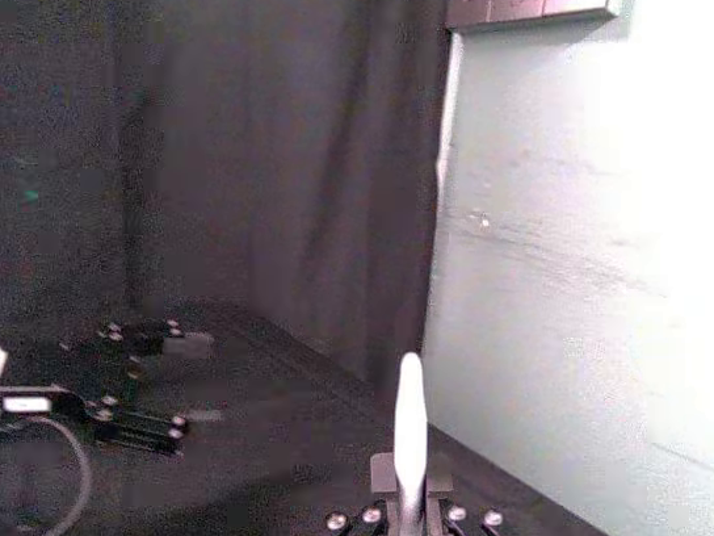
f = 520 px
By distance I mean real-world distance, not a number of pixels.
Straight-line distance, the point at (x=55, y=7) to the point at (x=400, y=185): 525 millimetres.
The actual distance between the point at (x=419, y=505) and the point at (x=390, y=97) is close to 769 millimetres.
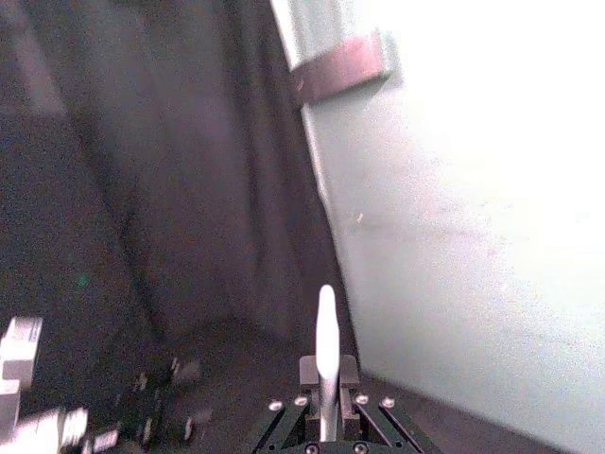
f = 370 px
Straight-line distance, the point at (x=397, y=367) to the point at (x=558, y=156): 625 millimetres.
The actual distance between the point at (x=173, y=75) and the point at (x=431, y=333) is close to 820 millimetres.
